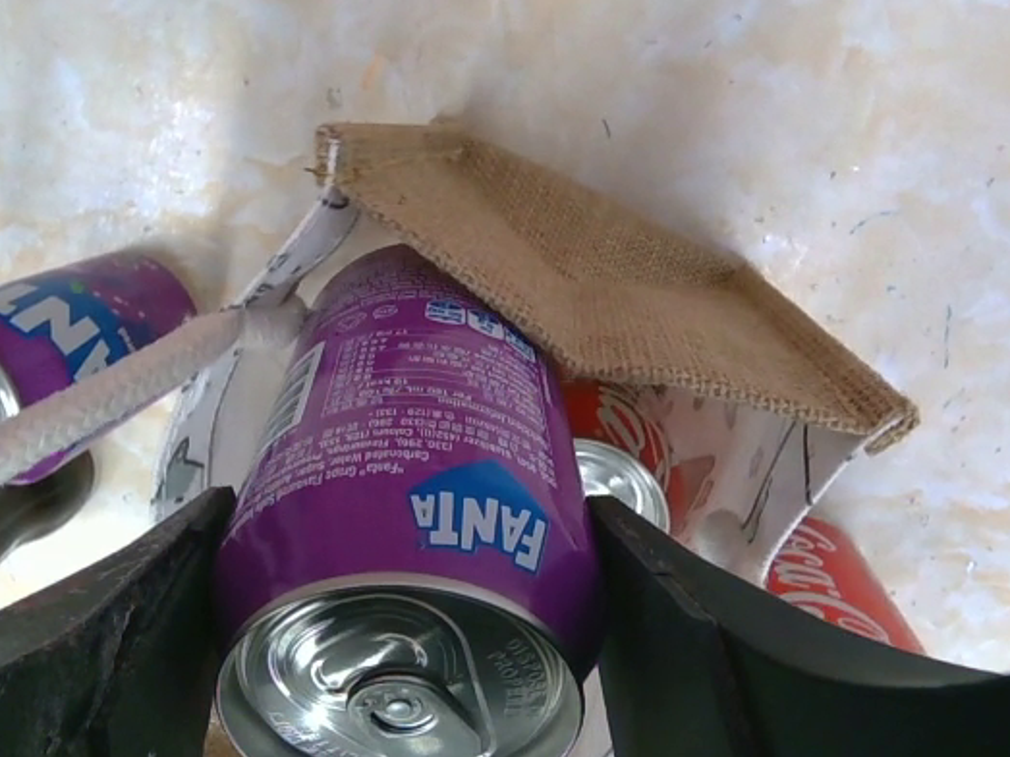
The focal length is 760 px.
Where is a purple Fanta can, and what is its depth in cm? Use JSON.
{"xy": [408, 584], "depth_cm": 9.6}
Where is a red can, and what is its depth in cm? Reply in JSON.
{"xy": [819, 574], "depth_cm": 27.1}
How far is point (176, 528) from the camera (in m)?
0.12
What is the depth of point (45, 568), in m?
0.40
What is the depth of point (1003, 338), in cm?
28.4
